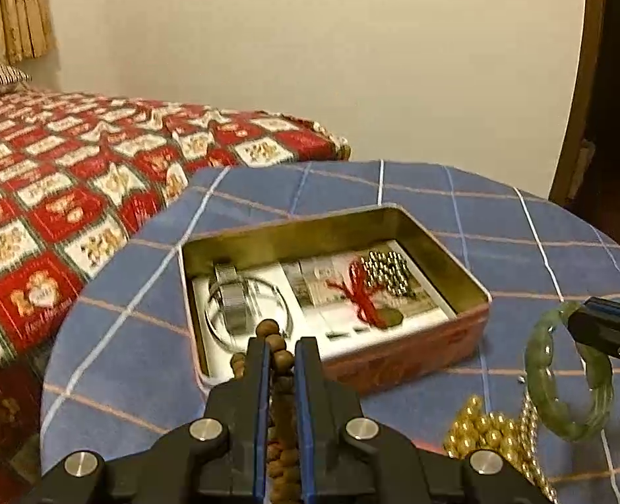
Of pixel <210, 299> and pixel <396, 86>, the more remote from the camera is pixel <396, 86>.
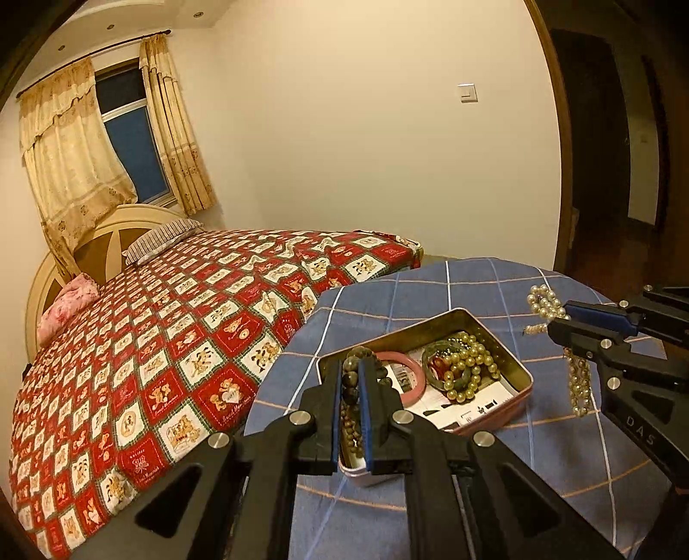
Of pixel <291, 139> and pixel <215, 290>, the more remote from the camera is pixel <291, 139>.
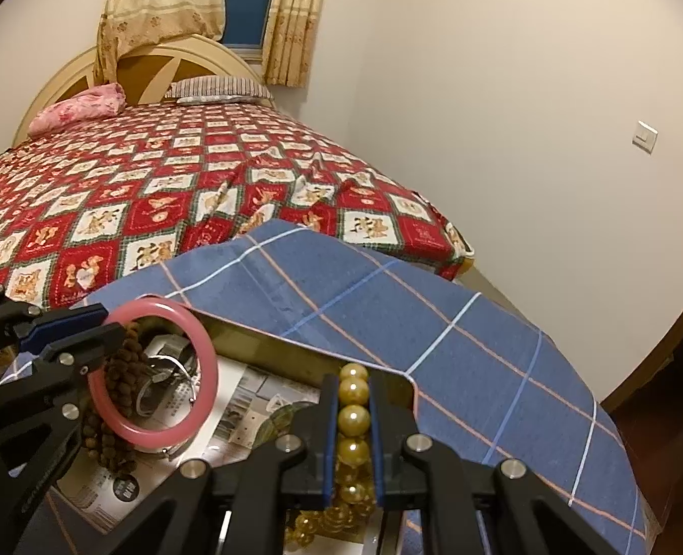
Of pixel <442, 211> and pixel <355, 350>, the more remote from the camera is pixel <442, 211>.
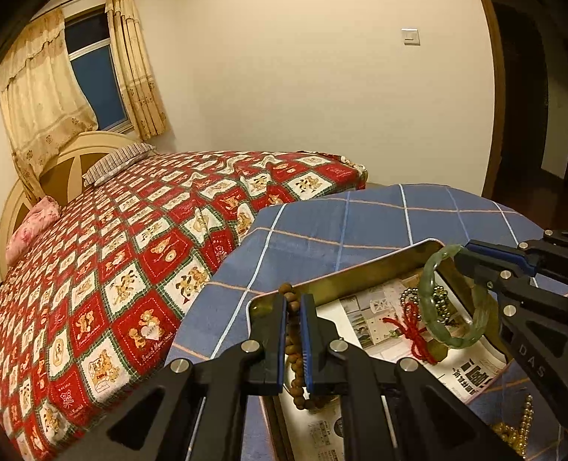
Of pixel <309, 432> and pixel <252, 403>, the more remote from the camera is pixel <252, 403>.
